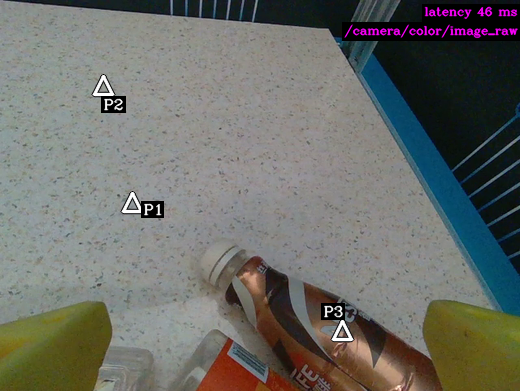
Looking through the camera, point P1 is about 254 millimetres away.
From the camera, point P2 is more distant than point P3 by 139 millimetres.
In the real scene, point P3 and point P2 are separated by 309 millimetres, point to point.
